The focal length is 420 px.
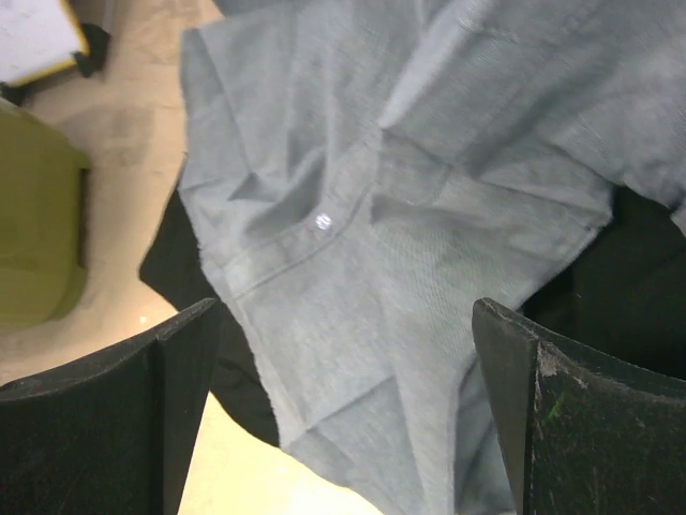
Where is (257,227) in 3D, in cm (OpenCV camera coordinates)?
(-7.0, -2.6, 31.8)

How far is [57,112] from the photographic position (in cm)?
56.4

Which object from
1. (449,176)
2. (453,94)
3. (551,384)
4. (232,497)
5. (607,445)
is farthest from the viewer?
(232,497)

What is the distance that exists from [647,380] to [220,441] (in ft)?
1.18

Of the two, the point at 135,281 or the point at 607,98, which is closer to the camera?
the point at 607,98

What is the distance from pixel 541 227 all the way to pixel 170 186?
1.304 feet

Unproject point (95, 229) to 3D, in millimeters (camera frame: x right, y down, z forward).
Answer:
(-295, -40, 484)

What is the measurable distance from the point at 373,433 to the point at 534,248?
0.16 metres

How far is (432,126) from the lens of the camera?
0.16 metres

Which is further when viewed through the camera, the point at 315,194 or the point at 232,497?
the point at 232,497

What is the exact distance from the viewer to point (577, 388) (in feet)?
0.27

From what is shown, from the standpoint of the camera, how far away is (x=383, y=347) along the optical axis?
27.8 centimetres

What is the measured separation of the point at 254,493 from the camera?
344 mm

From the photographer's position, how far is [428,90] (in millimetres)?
144

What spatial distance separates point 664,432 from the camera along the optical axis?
60mm

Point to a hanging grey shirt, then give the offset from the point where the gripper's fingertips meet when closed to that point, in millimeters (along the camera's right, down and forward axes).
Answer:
(345, 306), offset (-2, 15, 152)

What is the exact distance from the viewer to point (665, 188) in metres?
0.14

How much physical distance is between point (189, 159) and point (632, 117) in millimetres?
356
